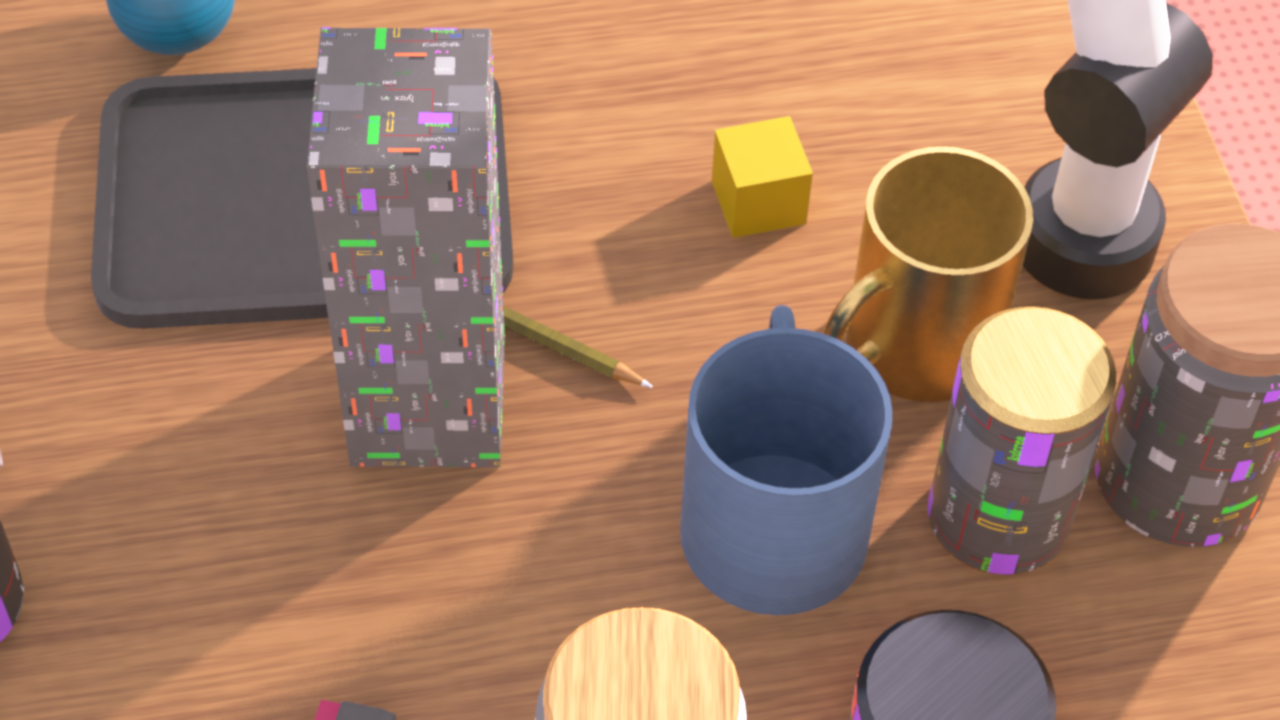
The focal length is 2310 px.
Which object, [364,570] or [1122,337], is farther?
[1122,337]

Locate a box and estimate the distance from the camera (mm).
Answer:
(411, 242), 949 mm

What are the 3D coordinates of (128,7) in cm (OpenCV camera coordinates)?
(-26.4, -18.2, 119.1)

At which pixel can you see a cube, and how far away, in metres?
(761, 176), 1.142 metres

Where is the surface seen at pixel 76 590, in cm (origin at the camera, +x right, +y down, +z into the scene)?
(-25.4, 10.4, 104.0)

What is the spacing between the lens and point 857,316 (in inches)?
43.34

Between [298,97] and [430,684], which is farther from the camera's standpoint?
[298,97]

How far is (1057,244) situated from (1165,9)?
13.7 centimetres

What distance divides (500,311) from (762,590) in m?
0.180

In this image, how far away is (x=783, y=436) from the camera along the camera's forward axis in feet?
3.521

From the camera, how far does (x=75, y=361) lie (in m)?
1.115

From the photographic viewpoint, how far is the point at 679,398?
1.110 metres

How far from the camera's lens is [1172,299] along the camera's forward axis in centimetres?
96.4

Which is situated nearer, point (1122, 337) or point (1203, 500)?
point (1203, 500)

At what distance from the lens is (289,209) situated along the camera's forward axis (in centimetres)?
117.0

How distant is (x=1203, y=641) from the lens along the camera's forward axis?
3.401 feet

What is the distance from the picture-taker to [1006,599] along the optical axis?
1.047 metres

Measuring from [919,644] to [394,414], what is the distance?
257mm

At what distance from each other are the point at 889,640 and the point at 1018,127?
0.344m
